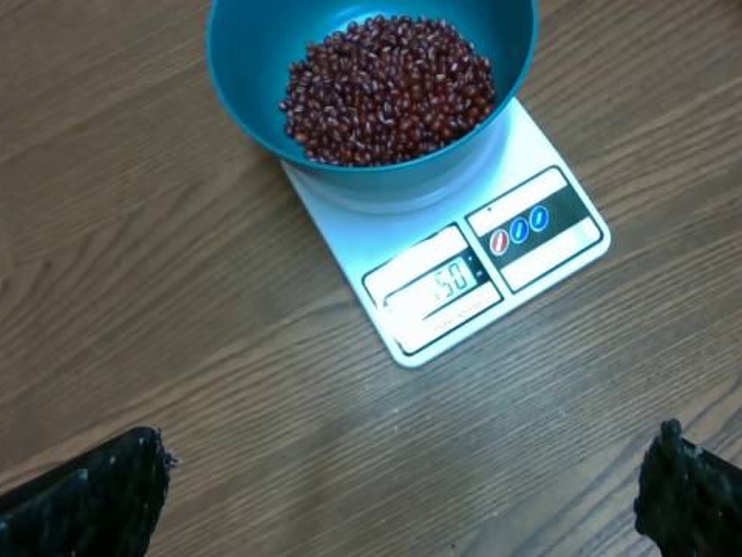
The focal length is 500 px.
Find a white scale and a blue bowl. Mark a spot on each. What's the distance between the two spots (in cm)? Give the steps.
White scale: at (449, 254), depth ≈ 30.6 cm
Blue bowl: at (260, 33), depth ≈ 28.9 cm
Offset in the image plane ≈ 16.9 cm
Depth offset = 30.6 − 28.9 = 1.7 cm
Total distance = √(offset in the image plane² + depth offset²) = √(16.9² + 1.7²) = 17.0 cm
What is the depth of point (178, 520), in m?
0.296
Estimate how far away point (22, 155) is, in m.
0.370
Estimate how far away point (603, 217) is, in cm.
32.6
